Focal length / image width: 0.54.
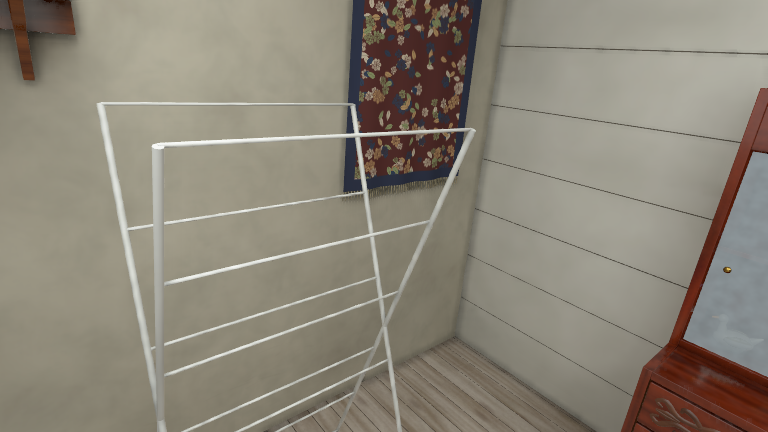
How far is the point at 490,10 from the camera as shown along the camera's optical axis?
176.8 centimetres

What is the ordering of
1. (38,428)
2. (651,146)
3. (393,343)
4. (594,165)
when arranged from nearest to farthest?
1. (38,428)
2. (651,146)
3. (594,165)
4. (393,343)

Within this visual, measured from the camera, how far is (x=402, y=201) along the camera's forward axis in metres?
1.786

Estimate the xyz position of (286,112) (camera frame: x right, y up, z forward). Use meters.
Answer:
(-0.304, 0.323, 1.332)

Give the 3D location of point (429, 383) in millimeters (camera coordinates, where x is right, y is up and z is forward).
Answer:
(215, -791, 2016)

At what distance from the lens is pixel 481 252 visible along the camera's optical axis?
2.142m

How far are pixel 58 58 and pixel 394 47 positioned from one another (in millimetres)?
970

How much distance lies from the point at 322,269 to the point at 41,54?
102.5cm

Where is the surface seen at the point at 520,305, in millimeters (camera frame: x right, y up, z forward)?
(643, -422, 2013)

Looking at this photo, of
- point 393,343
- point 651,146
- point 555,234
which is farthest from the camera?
point 393,343

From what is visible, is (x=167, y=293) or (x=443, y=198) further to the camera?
(x=167, y=293)

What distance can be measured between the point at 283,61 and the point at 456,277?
1.399 meters

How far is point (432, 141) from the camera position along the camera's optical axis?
1759mm

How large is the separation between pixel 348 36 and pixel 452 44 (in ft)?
1.587

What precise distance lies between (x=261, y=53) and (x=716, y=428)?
1.556m

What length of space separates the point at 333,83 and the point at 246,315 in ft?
2.753

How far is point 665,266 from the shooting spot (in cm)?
151.2

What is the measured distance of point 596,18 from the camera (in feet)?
5.105

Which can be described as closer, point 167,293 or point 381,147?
point 167,293

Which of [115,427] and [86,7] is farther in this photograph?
[115,427]

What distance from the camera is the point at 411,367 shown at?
6.932 ft

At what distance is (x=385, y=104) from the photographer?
5.101 ft

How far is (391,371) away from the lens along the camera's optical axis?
1.254m
